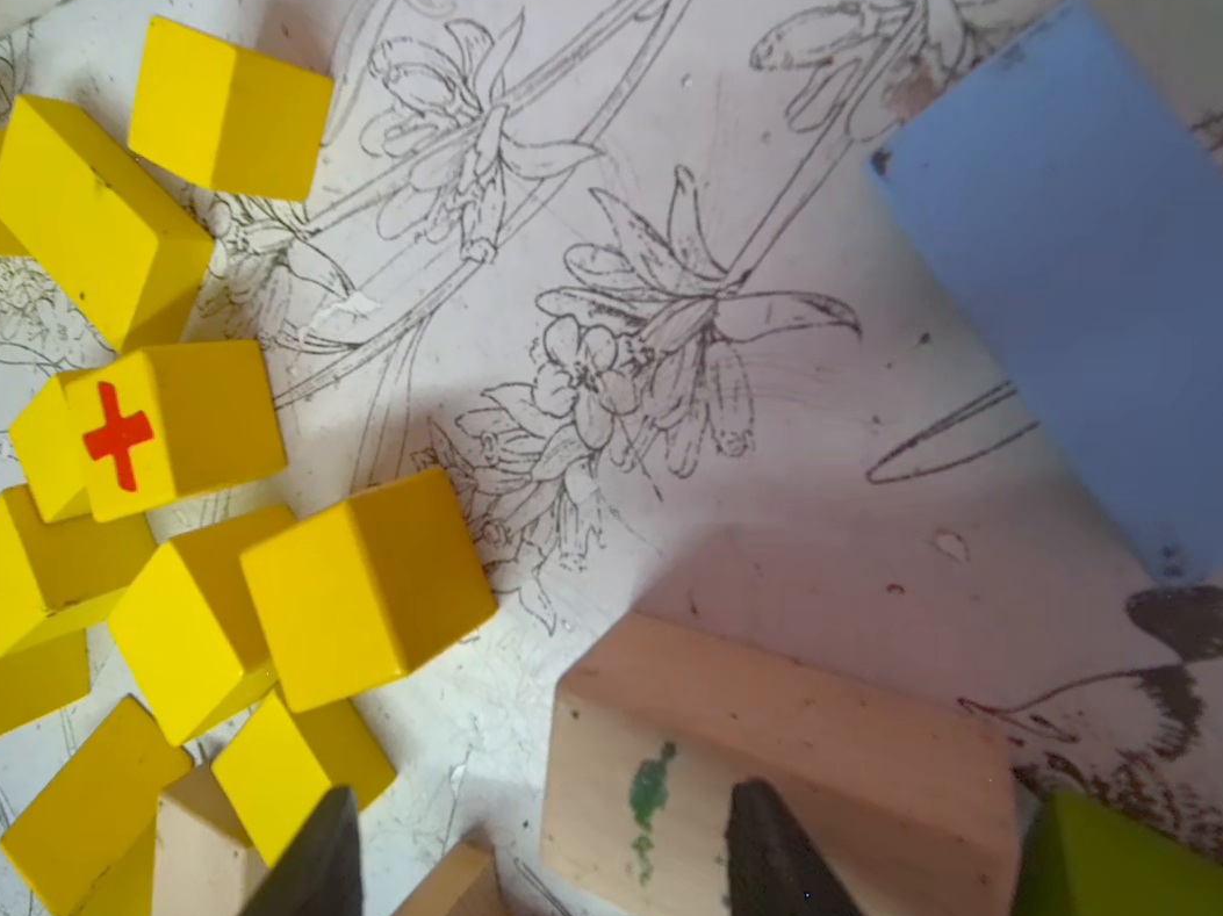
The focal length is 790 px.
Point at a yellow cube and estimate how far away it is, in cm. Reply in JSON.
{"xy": [372, 591], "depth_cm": 13.0}
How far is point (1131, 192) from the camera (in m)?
0.090
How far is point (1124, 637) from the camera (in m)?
0.107
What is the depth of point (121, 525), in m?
0.197
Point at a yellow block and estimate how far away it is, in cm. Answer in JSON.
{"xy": [78, 200], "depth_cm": 18.0}
